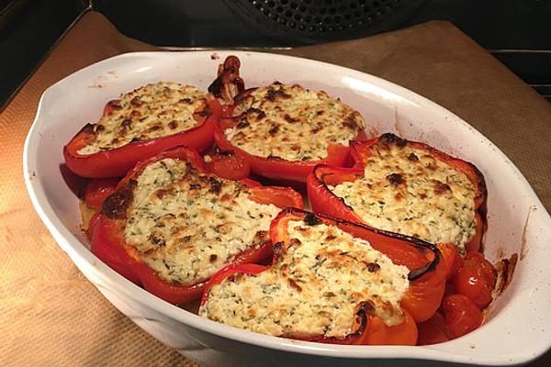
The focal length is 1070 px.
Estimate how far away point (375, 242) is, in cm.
43.7
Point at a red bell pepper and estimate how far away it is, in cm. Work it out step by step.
Location: (387, 245)
Opposite edges: (229, 265), (440, 298)
Span in pixels = √((440 − 229)² + (298 − 265)²) = 214 px
Real span ≈ 8.5 cm
Distance = focal length × real span ÷ span in pixels = 1070 × 8.5 ÷ 214 = 42.5 cm
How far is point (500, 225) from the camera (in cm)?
47.3
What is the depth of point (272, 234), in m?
0.45
